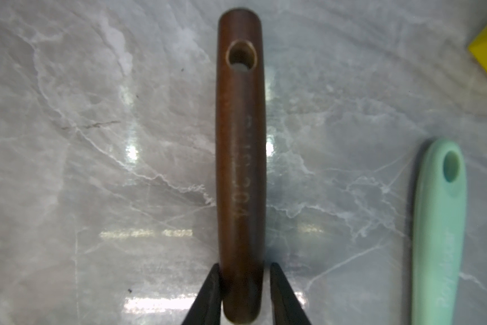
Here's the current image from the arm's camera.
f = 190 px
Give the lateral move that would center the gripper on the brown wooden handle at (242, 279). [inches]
0.1 left
